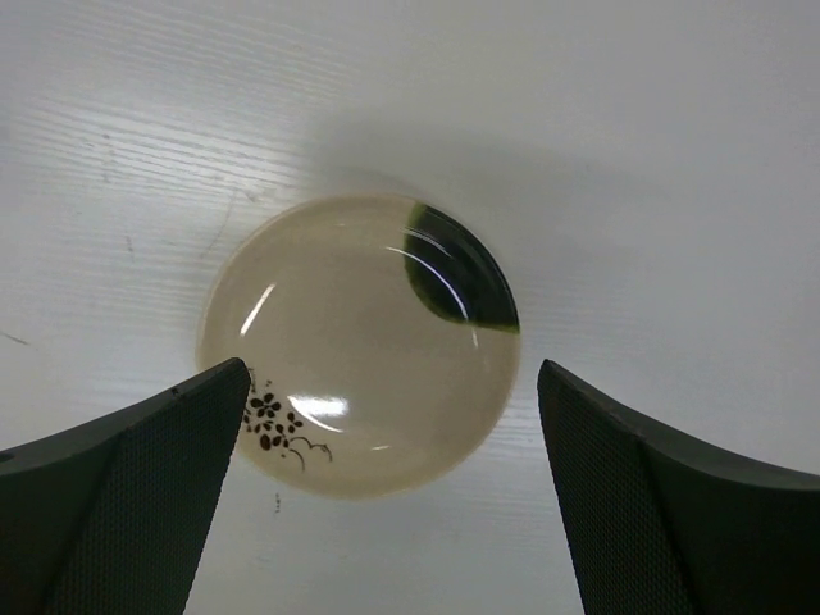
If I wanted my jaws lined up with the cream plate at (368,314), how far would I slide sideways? 1.4 cm left
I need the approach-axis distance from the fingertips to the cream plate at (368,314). Roughly 7.0 cm
